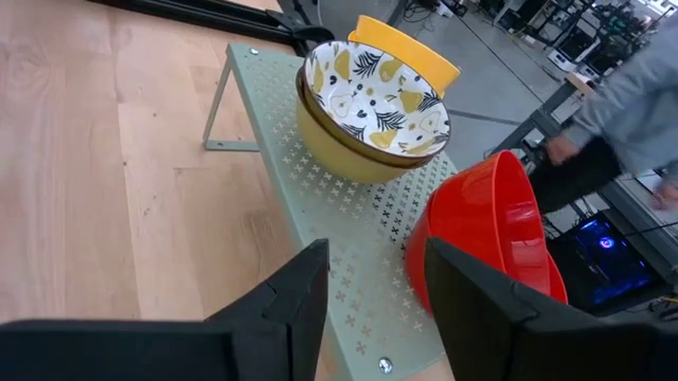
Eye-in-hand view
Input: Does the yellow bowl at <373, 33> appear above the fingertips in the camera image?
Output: Yes.
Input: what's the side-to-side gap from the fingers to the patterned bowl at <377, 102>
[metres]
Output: Best guess: 0.019 metres to the right.
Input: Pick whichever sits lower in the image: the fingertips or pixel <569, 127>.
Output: In the image, the fingertips appear lower than pixel <569, 127>.
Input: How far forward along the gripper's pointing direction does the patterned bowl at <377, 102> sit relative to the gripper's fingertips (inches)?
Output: About 7.8 inches.
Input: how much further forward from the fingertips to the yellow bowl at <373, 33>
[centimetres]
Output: 31.6 centimetres forward.
